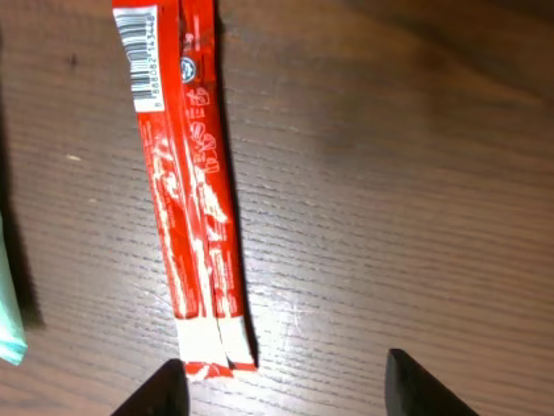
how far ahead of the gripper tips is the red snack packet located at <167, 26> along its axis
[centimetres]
Approx. 8.1 cm.

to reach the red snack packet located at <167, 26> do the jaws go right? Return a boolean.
False

